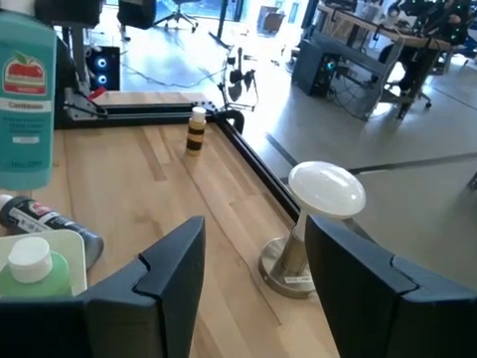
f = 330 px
Should the arm shift up or down, in the image from its camera, to be aimed at the green paint bottle @ (20,40)? Answer in JSON.
Answer:
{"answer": "up"}
Gripper-to-white cap @ (29,258) alignment offset, please. Give it in m. Roughly is fine. Answer in JSON. Count right and up as positive.
Answer:
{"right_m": -0.16, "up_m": -0.08}
Along the gripper's axis, how far is the white cap @ (29,258) ahead of the jaws in m? Roughly is fine. Answer in JSON.
Answer:
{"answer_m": 0.10}
